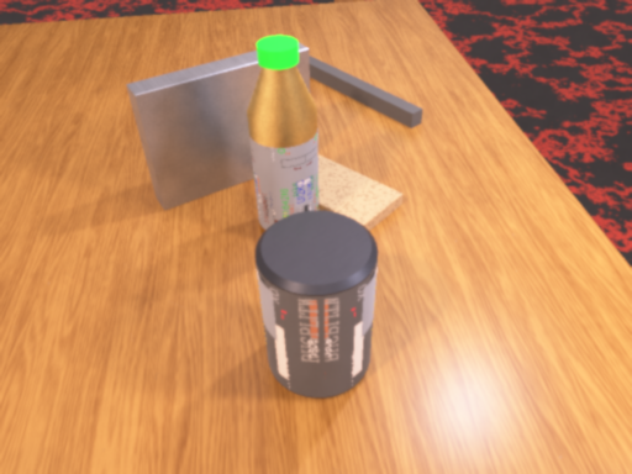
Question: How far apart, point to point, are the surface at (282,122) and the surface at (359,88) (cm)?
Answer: 29.7

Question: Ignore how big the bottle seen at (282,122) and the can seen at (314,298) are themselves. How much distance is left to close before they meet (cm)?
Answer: 8.2

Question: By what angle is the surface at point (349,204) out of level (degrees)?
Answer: 0

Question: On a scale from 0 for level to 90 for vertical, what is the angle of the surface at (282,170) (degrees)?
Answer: 90

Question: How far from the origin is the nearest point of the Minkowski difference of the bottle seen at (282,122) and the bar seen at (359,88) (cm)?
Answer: 19.3

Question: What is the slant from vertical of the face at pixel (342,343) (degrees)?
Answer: 0

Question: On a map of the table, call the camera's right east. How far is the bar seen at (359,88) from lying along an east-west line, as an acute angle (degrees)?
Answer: 50

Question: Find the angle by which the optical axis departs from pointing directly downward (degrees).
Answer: 49

